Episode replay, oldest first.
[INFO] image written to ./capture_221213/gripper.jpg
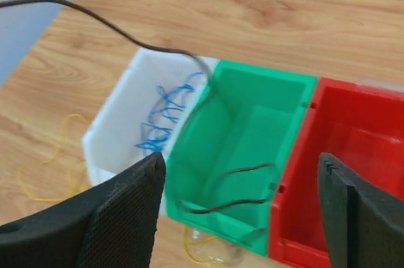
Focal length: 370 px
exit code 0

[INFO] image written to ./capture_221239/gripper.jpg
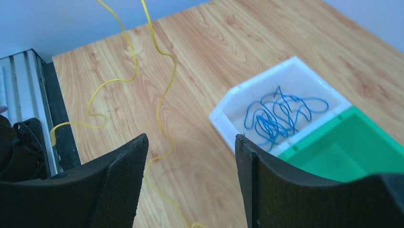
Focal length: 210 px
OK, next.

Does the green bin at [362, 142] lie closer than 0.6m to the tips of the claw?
yes

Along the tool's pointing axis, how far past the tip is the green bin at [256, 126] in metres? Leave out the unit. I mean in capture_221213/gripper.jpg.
0.208

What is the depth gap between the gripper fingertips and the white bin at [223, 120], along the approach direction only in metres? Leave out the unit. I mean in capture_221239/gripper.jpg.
0.125

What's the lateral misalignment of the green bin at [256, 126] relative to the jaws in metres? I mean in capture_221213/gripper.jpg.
right: 0.005

